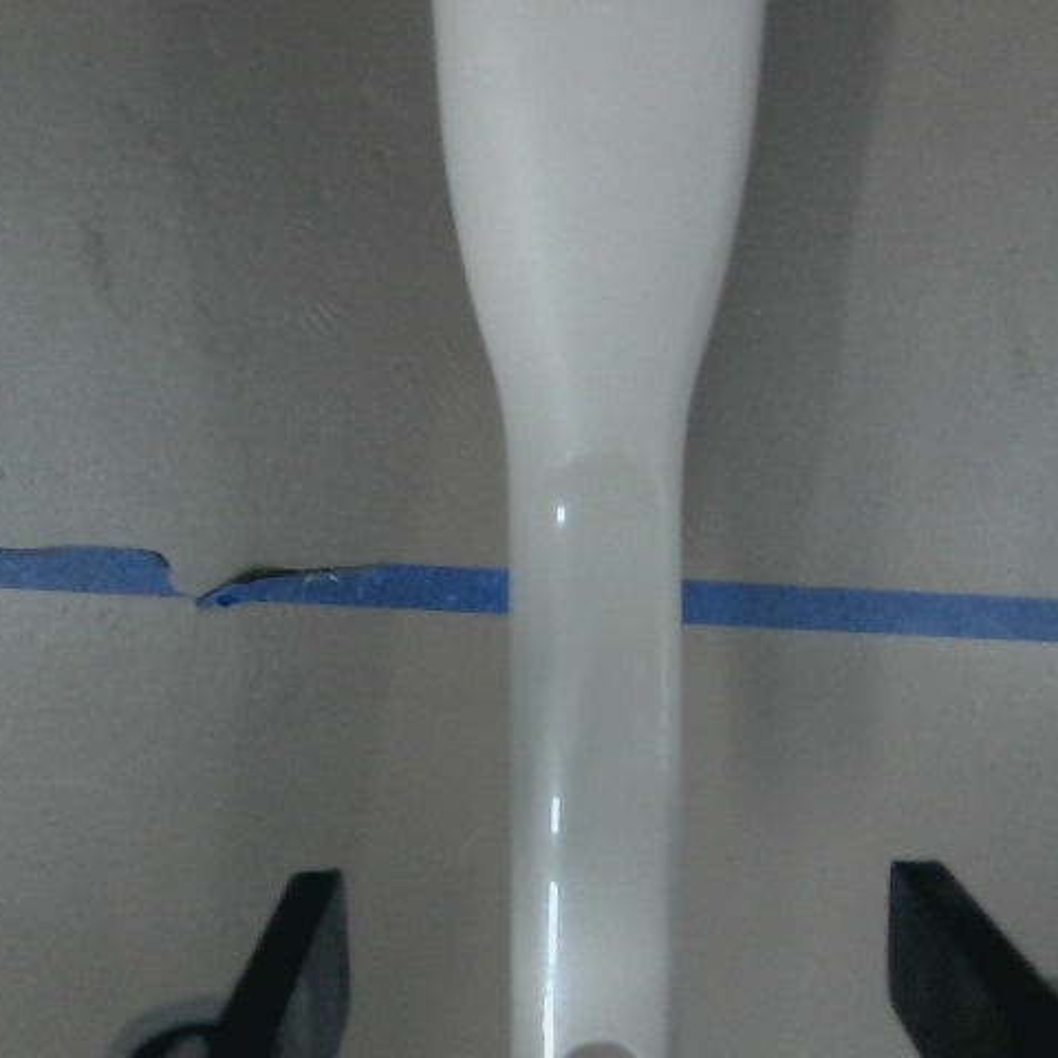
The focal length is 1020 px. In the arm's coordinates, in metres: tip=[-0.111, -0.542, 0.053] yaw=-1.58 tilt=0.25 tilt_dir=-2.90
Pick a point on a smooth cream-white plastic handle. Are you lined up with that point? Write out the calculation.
Smooth cream-white plastic handle: at (598, 115)
Where the gripper would land: (611, 901)
Error right in the image ≈ -0.002 m
Error up in the image ≈ 0.114 m
Image right, in the arm's axes = (cos(yaw), sin(yaw)) = (cos(-1.58), sin(-1.58)) = (-0.009, -1.000)
Image up, in the arm's axes = (-sin(yaw), cos(yaw)) = (1.000, -0.009)
Move = error right × image right + error up × image up = -0.002 × (-0.009, -1.000) + 0.114 × (1.000, -0.009) = (0.114, 0.001) m
New position = tip + move = (-0.111, -0.542) + (0.114, 0.001) = (0.003, -0.541) m
Length of the move = √(0.114² + 0.001²) = 0.114 m
Lined up (within 0.02 m)? 0.114 ≥ 0.02, so no
